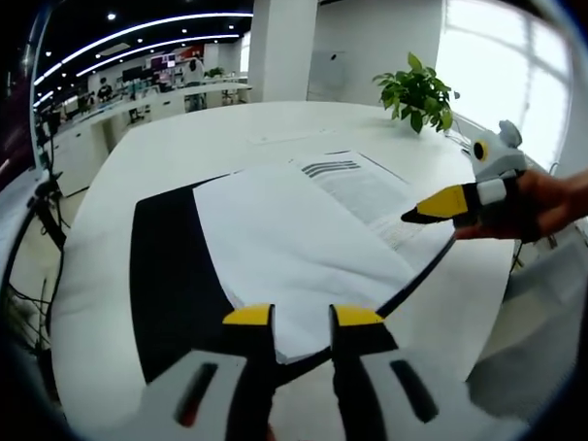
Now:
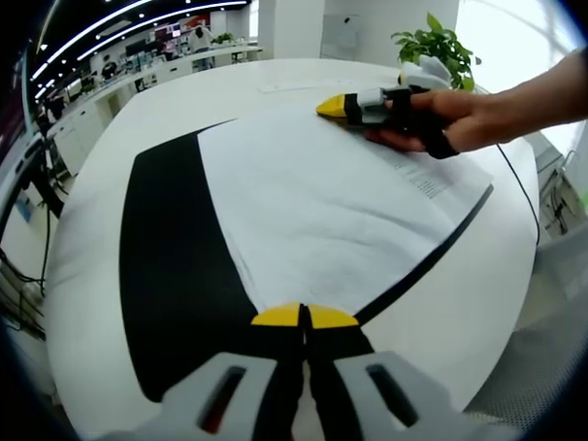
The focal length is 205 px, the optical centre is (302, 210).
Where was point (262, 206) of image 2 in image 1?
[253, 263]
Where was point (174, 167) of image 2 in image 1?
[174, 220]
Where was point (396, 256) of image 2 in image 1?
[361, 303]
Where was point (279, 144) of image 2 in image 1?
[266, 204]
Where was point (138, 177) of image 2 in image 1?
[141, 225]
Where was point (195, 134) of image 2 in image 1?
[191, 188]
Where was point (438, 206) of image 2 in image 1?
[401, 257]
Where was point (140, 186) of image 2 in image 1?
[144, 235]
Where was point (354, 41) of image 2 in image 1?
[341, 78]
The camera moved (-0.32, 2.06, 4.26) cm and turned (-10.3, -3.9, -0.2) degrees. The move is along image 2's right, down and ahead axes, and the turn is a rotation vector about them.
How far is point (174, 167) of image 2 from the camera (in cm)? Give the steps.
Same point in image 1: (174, 220)
Lens distortion: too large to triangulate
Depth by eye ~ 21.1 cm
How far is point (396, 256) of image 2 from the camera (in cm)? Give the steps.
Same point in image 1: (361, 303)
Lens distortion: too large to triangulate
Depth by eye ~ 14.0 cm
